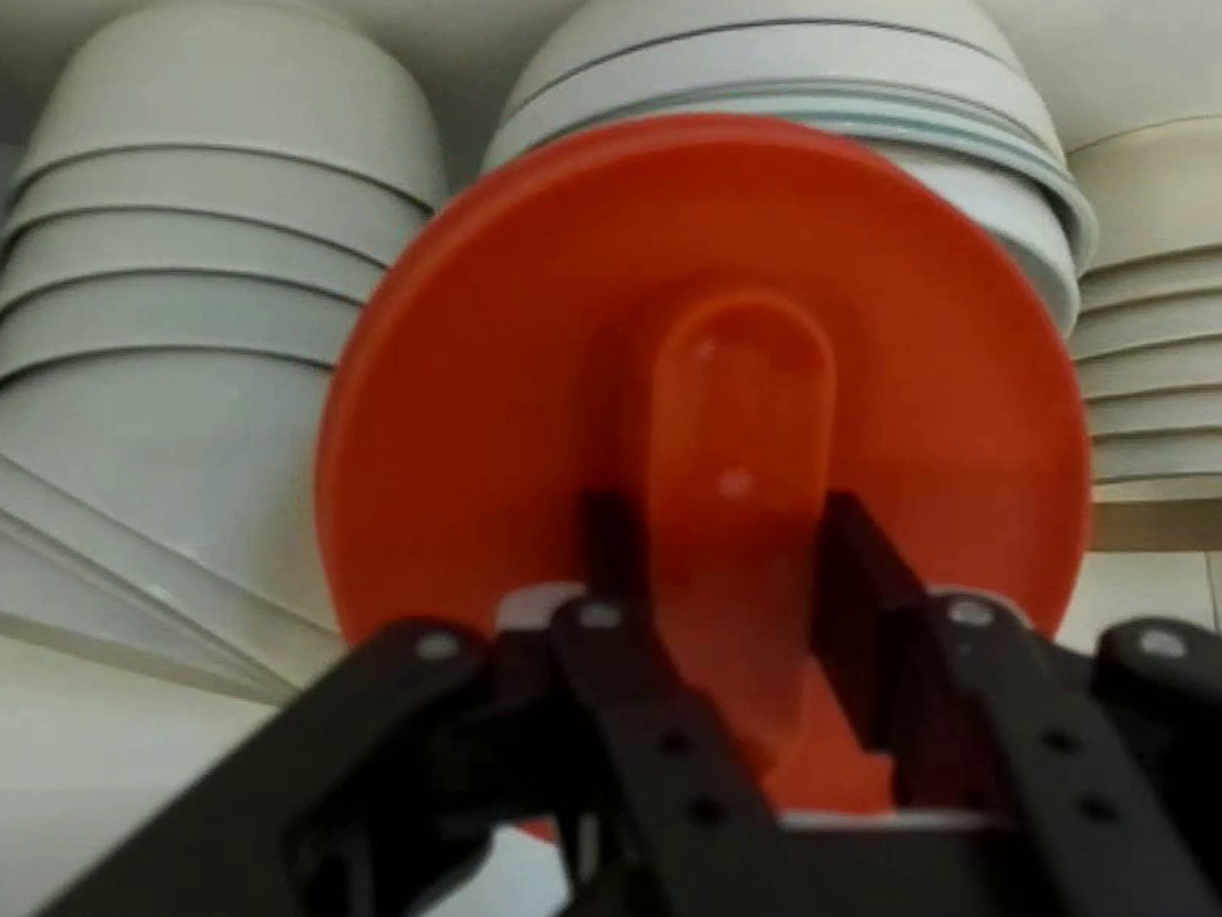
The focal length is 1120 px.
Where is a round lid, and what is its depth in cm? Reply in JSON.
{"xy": [698, 323], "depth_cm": 15.2}
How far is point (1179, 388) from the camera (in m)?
0.35
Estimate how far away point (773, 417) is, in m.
0.16
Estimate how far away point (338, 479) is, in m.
0.16
